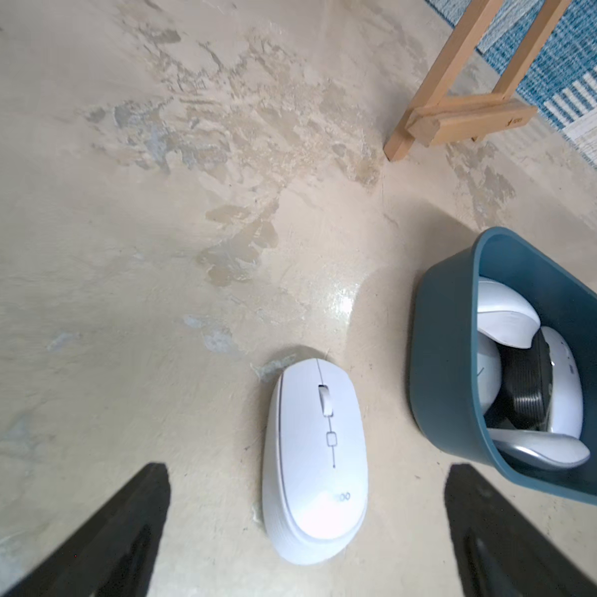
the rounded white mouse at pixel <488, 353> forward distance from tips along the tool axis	15.3 cm
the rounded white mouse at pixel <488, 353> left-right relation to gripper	right
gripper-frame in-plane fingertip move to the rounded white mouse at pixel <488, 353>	14.1 cm right / 7.5 cm down
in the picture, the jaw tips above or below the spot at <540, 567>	above
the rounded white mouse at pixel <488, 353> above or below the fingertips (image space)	above
